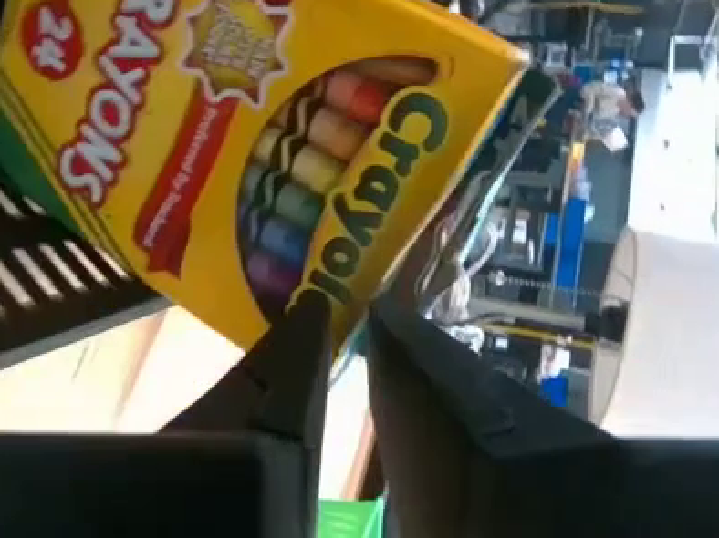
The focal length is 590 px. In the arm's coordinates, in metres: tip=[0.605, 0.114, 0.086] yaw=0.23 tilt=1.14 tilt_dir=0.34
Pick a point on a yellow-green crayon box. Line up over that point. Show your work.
Yellow-green crayon box: at (249, 137)
Where the gripper would land: (230, 290)
Error right in the picture ~ 0.003 m
Error up in the picture ~ 0.030 m
Picture right, in the arm's axes = (cos(yaw), sin(yaw)) = (cos(0.23), sin(0.23)) = (0.974, 0.228)
Picture up, in the arm's axes = (-sin(yaw), cos(yaw)) = (-0.228, 0.974)
Move = error right * picture right + error up * picture up = 0.003 * (0.974, 0.228) + 0.030 * (-0.228, 0.974) = (-0.004, 0.030) m
Goal = tip + move = (0.605, 0.114) + (-0.004, 0.030) = (0.601, 0.144) m
Length of the move = sqrt((-0.004)**2 + 0.030**2) = 0.030 m
Already lined up (within 0.02 m)? 0.030 >= 0.02, so no
